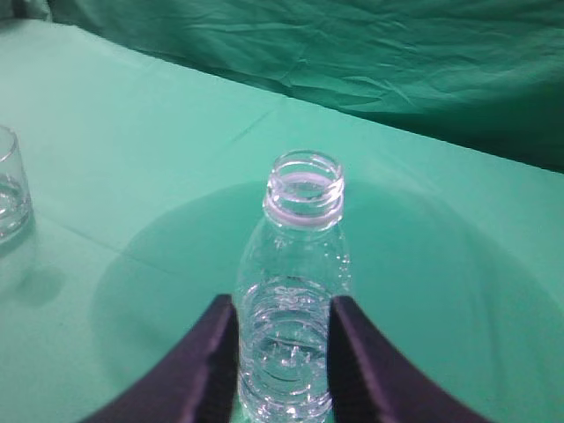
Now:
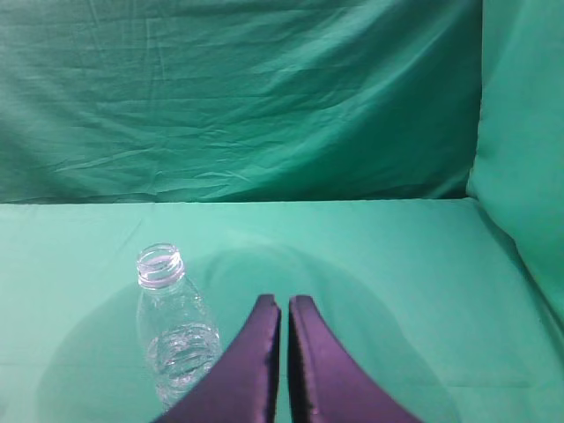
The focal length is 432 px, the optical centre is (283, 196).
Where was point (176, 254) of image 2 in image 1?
[340, 182]
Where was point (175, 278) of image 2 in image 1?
[323, 222]
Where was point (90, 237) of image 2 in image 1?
[207, 113]
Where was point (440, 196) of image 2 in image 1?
out of view
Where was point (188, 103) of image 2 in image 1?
out of view
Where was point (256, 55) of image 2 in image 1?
out of view
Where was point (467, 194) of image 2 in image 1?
out of view
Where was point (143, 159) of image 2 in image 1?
[289, 39]
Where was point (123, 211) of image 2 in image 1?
[250, 94]
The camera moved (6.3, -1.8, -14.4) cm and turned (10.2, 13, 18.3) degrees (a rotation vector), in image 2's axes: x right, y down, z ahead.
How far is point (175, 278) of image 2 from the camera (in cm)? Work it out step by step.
Match in image 1: (323, 222)
Lens distortion: small
With the camera's turn undone = (323, 222) rotated by (-10.2, -13, -18.3) degrees = (245, 301)
Disparity in x = 245 - 175 = 70 px
Pixels from centre = 245 - 283 = -38 px
Depth = (focal length * move right - pixels from centre * move ahead) / disparity = (432 * 6.3 - (-38) * (-14.4)) / 70 = (2721.6 - 547.2) / 70 = 2174.4 / 70 = 31.1 cm
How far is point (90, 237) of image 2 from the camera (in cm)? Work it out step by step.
Match in image 1: (207, 113)
Lens distortion: small
With the camera's turn undone = (207, 113) rotated by (-10.2, -13, -18.3) degrees = (91, 233)
Disparity in y = 233 - 237 = -4 px, too small to triangulate
Depth ≈ 68.4 cm
